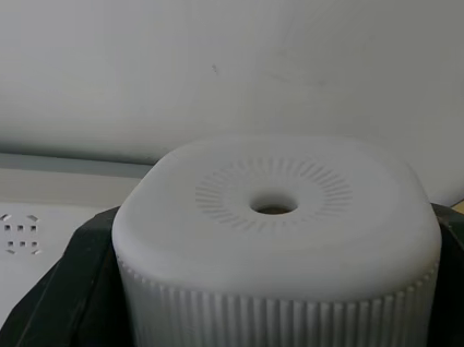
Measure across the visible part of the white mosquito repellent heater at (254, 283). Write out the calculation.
Physical span ≈ 4.8 cm
Endpoints: (123, 283), (435, 283)
Apparent span = 435 - 123 = 312 px
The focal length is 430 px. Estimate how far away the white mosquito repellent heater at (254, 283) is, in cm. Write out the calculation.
Distance = focal length · physical span / apparent span = 430 · 4.8 / 312 = 6.6 cm
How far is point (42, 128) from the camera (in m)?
0.21
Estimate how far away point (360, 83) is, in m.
0.20
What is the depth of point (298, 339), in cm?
6.0
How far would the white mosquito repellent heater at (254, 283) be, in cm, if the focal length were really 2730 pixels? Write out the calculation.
Distance = focal length · physical span / apparent span = 2730 · 4.8 / 312 = 42.0 cm
